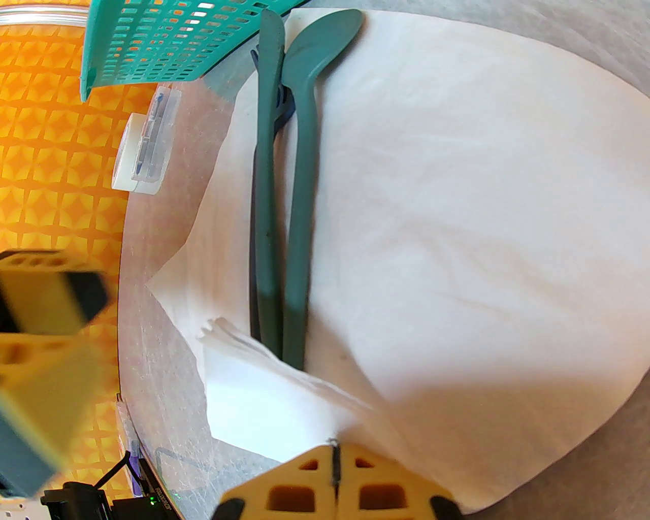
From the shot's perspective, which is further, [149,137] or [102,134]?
[102,134]

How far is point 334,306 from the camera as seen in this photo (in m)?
0.102

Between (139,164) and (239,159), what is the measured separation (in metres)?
0.274

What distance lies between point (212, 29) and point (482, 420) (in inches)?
8.99

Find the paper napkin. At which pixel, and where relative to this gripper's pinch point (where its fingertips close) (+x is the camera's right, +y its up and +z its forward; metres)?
(457, 203), offset (0.028, 0.067, -0.015)

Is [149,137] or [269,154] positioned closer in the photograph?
[269,154]

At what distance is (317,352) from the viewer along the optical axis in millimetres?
107

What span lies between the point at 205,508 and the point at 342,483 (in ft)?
0.636

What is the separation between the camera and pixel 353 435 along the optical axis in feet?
0.288

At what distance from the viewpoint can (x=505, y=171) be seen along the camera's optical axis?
6.6cm

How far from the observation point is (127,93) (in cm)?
48.1

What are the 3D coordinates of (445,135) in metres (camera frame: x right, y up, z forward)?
(0.029, 0.037, 0.078)

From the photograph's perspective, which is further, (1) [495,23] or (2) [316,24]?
(2) [316,24]

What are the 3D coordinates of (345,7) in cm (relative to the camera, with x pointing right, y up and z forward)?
(0.7, 11.7, 11.0)

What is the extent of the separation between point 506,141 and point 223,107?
18.3 cm

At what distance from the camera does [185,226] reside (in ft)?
0.710

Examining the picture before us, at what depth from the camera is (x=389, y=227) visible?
90mm

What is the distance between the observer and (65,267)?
0.363 ft
